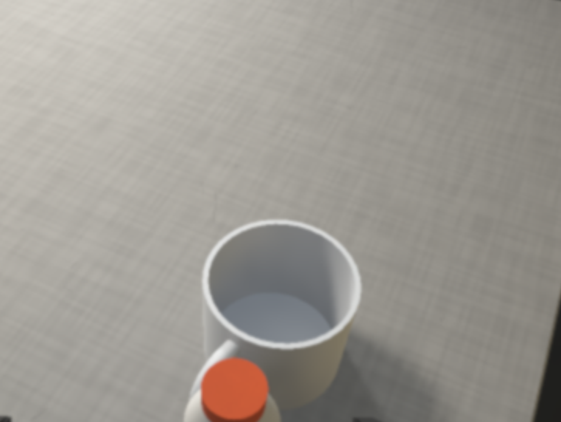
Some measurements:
The depth at the mug seen at (280, 305) is 45.7 cm.
The camera's distance to point (85, 73) comes out to 61.7 cm.
The distance separating point (448, 115) and the mug seen at (280, 305) is roughly 26.1 cm.
Of point (214, 255) and point (88, 203), the one farther from the camera is point (88, 203).
As the crow flies, point (23, 101) to point (85, 73) is 6.4 cm.
Measured from the camera, point (448, 115) sits behind point (258, 211) by 9.3 cm.
The depth at point (23, 101) is 58.5 cm.
Seen from the camera, point (112, 71) lies at a depth of 62.1 cm.
